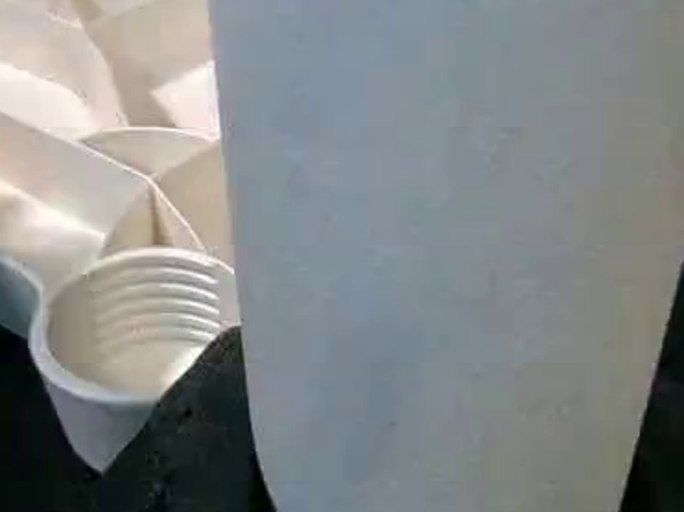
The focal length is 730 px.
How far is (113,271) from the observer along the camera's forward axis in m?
0.193

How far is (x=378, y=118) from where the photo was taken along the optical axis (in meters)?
0.051

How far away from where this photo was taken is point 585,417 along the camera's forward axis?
0.059 m

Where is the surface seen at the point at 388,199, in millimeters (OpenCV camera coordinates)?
(3, -4, 53)

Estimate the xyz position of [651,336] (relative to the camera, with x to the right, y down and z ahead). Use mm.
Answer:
(26, 7, 60)

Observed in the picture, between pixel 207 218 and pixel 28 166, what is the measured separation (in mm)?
68

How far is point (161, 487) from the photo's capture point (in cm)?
6.2

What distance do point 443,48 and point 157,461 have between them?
1.71 inches

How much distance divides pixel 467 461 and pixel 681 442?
2.4 cm

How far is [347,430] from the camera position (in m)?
0.061

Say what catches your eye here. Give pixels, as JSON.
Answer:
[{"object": "threaded cup", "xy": [137, 325]}]

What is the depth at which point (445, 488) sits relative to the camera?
2.37 inches

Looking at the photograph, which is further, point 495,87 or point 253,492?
point 253,492

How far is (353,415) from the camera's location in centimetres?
6.0

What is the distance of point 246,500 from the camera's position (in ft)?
0.218

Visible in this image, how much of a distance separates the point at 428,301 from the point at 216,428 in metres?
0.028
